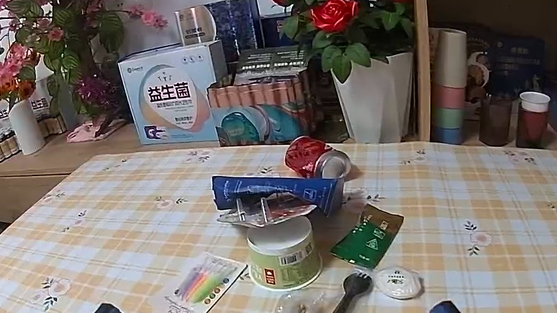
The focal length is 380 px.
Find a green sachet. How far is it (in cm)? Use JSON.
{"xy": [367, 242], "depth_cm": 43.7}
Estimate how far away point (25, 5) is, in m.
0.840
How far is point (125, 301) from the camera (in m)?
0.421
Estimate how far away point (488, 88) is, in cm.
80.3
